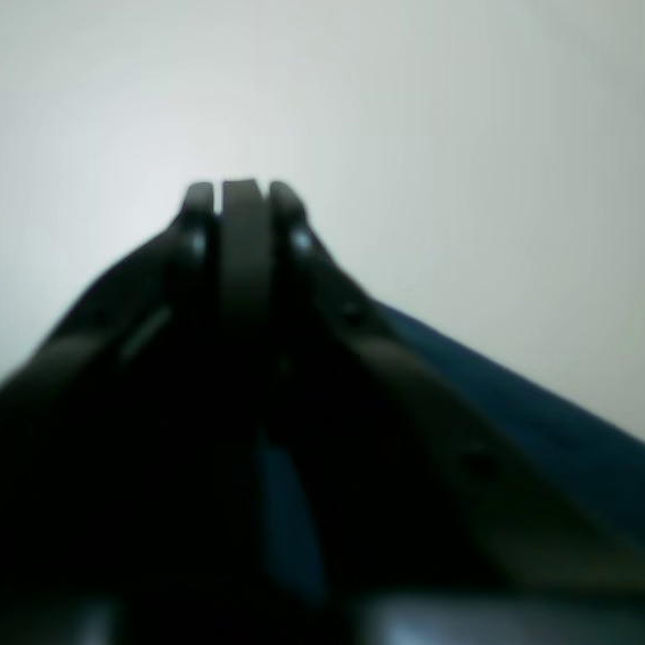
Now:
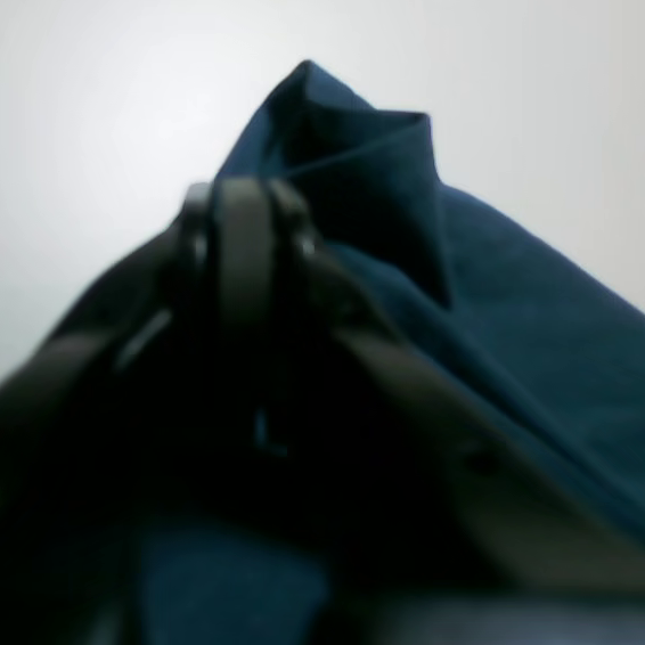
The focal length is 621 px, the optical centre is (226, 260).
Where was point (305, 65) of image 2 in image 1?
hidden
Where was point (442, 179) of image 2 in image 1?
hidden
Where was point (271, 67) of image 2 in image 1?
hidden
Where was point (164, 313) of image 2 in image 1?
on the gripper
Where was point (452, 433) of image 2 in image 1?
on the gripper
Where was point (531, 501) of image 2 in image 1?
on the gripper
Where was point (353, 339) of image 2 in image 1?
on the gripper
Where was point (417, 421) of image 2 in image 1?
on the gripper
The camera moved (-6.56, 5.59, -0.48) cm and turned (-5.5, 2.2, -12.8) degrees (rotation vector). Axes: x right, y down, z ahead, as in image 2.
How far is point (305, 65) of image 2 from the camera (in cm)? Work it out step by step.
Match in image 1: hidden, so can't triangulate
Depth by eye: about 21.2 cm
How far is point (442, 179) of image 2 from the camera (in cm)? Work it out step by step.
Match in image 1: hidden, so can't triangulate
Depth by eye: about 21.5 cm
